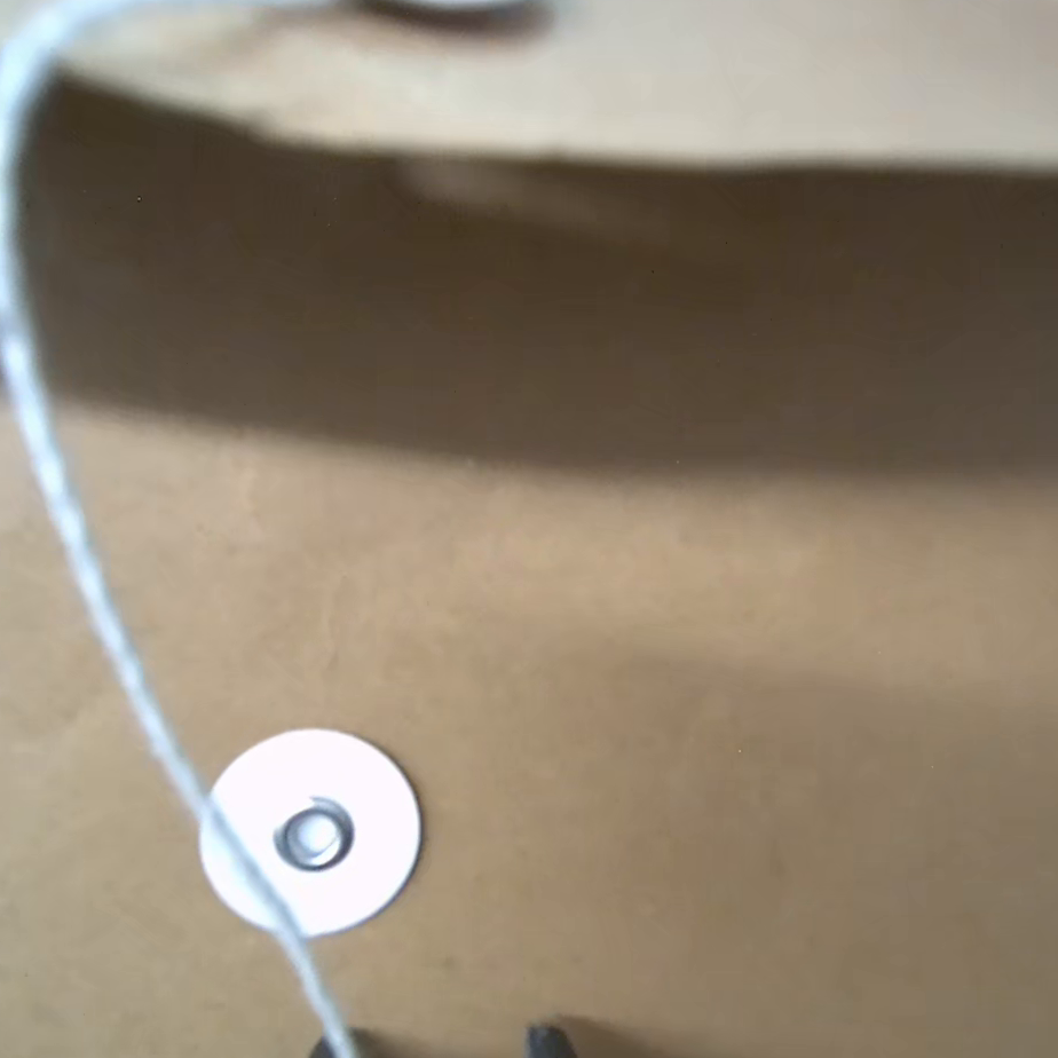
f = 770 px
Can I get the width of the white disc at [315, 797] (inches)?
Just about 0.8 inches.
